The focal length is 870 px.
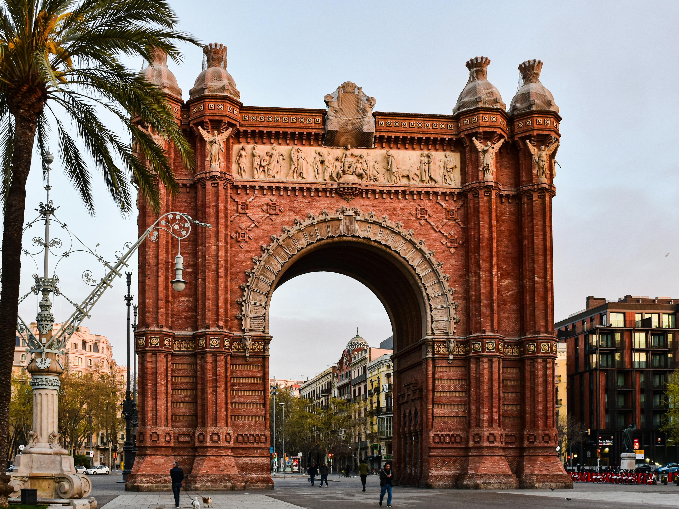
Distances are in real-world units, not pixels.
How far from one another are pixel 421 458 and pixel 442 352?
5156 mm

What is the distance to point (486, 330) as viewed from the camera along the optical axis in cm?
3777

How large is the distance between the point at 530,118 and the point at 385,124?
6458 mm

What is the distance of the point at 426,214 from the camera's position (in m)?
39.3

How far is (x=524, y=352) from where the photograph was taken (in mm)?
38333

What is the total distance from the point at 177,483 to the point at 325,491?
1483 centimetres

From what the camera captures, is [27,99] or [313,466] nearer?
[27,99]

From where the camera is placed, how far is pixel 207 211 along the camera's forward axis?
36.5m

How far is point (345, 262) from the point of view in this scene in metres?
43.4

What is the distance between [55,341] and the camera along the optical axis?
77.7ft

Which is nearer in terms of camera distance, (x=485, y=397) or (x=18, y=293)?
(x=18, y=293)

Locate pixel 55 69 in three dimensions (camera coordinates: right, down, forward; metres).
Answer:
(-6.32, -4.13, 19.50)

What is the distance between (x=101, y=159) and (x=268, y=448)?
19240mm

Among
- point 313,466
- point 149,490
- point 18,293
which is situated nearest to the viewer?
point 18,293

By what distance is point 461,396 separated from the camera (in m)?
37.9

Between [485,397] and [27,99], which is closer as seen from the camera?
[27,99]

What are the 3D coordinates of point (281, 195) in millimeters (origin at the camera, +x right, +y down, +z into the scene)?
(-2563, -2610, 38569)

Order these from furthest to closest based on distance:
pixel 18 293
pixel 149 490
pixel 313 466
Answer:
pixel 313 466, pixel 149 490, pixel 18 293

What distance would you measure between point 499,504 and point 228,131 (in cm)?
1929

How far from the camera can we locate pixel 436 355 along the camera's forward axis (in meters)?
38.1

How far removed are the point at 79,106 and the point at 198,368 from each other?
17613mm

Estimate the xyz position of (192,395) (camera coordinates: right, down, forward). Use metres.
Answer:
(-6.11, 5.88, 36.07)

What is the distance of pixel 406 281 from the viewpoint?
4057cm
